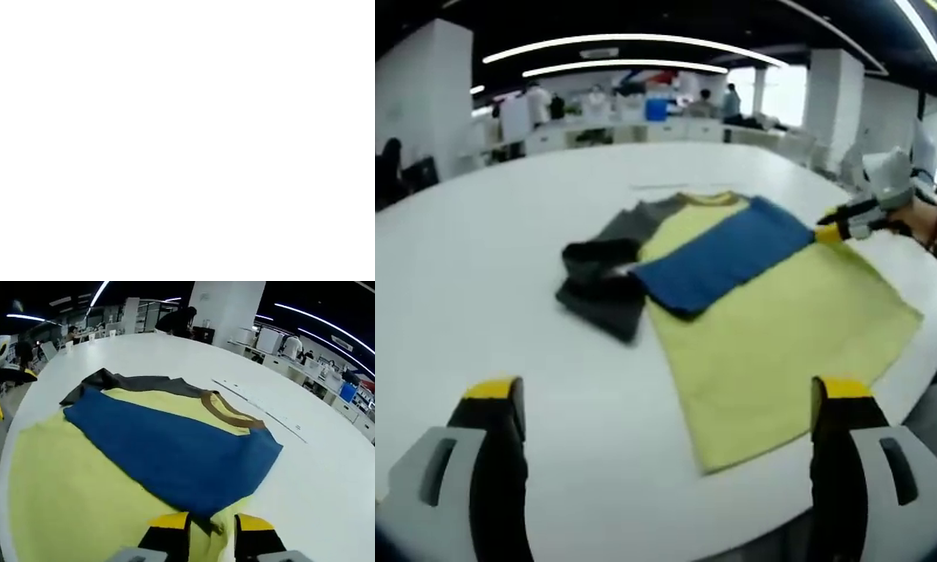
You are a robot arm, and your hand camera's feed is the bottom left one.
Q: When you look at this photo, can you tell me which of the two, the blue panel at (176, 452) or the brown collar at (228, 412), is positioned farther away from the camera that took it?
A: the brown collar
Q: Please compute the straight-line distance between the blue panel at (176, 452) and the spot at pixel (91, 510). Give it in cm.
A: 11.8cm
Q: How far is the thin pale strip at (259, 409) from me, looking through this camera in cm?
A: 32.2cm
